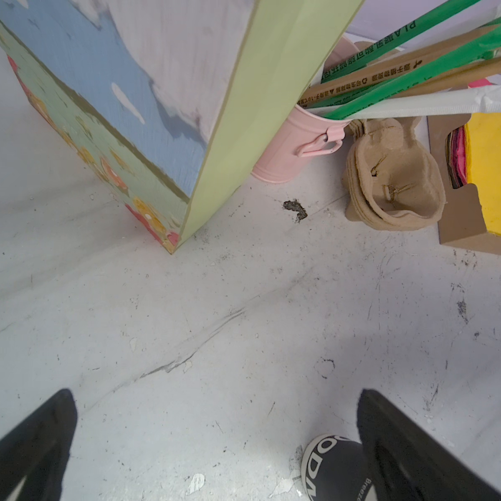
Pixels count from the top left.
<question>how much do we shift the wrist sideways to center the fingers on the pink cup at (307, 131)</question>
<answer>right: 7.9 centimeters</answer>
<question>Along the gripper's forward direction, how far do the fingertips have left to the pink cup at (307, 131)?</question>
<answer>19.9 centimeters</answer>
<question>how about the pink cup at (307, 131), up or down from the gripper's centerline in the gripper cam?</question>
<answer>up</answer>
